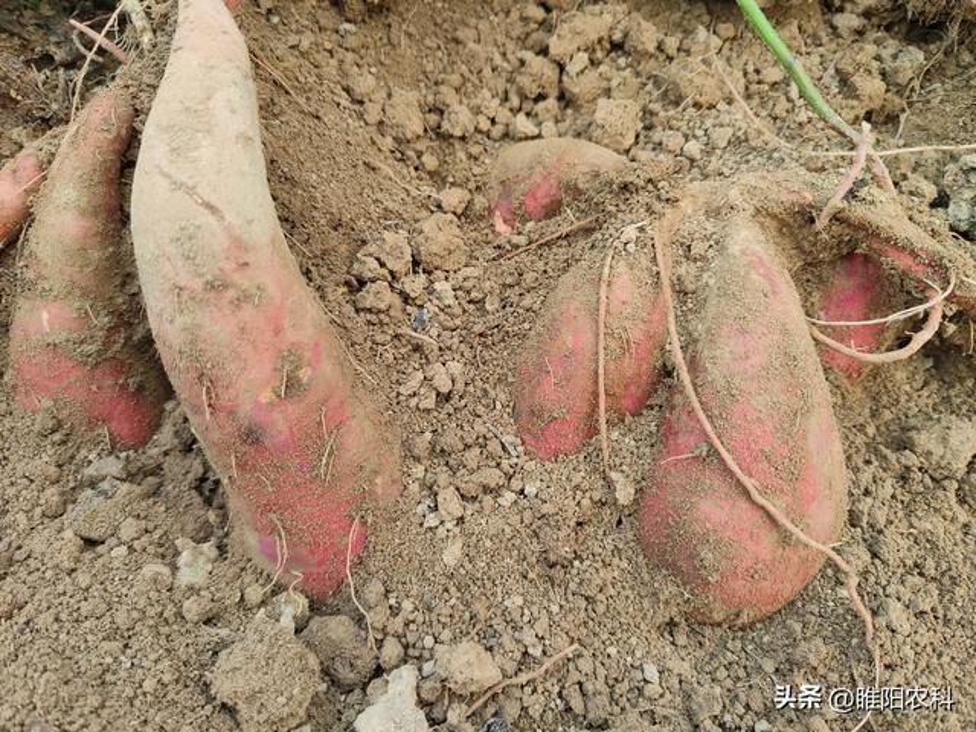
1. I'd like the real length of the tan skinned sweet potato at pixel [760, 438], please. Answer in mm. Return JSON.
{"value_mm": 155}
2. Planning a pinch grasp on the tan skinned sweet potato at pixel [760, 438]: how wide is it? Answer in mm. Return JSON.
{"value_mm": 70}
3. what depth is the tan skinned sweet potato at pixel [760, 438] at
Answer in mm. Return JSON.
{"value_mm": 403}
